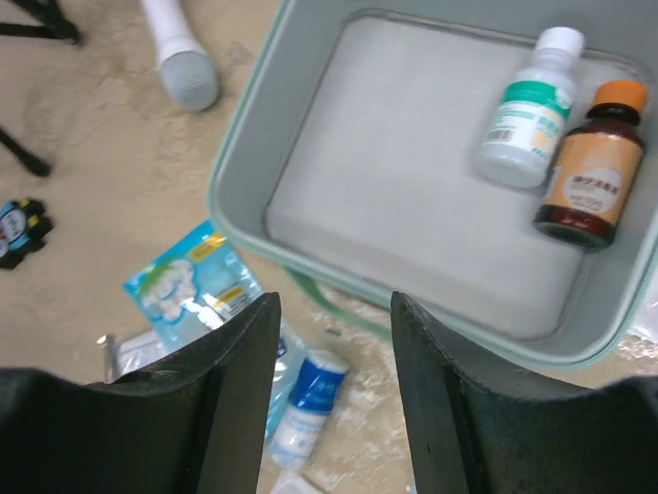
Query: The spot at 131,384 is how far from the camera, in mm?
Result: 64 millimeters
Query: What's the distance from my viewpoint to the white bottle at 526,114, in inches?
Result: 9.7 inches
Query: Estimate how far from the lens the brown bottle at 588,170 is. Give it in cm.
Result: 23.5 centimeters
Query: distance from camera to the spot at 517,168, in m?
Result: 0.251 meters
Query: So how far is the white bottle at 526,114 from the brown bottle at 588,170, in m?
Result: 0.049 meters
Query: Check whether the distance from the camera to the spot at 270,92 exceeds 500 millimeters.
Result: No
